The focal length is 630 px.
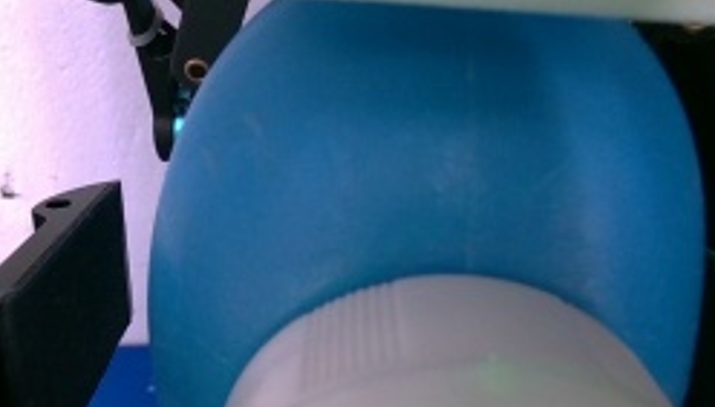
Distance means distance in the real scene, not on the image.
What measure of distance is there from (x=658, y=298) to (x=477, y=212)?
2.3cm

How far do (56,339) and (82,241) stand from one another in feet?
0.05

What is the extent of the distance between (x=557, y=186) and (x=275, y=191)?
30 mm

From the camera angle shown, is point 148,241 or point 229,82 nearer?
point 229,82

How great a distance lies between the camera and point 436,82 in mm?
68

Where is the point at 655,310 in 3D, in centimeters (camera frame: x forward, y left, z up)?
(7.2, -3.3, -1.2)

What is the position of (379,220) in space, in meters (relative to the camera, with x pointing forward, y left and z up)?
(0.066, -0.002, -0.002)

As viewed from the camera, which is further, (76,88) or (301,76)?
(76,88)

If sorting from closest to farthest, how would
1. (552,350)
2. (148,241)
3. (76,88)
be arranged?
(552,350) < (76,88) < (148,241)

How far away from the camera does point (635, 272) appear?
0.230 ft

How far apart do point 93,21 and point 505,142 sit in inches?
9.46

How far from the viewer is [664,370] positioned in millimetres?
73

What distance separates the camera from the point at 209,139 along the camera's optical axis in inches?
2.82

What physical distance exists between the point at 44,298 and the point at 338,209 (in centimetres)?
4.3

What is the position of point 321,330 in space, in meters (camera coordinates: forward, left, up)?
(0.061, 0.004, -0.012)

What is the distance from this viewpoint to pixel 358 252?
65 mm

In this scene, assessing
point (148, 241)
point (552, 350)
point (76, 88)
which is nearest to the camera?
point (552, 350)

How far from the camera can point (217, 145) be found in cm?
7.1

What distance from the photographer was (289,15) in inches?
2.82

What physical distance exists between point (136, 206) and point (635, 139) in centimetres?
25.7

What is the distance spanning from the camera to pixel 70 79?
0.27 meters

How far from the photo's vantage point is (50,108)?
0.27 meters

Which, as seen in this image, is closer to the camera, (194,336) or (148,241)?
(194,336)
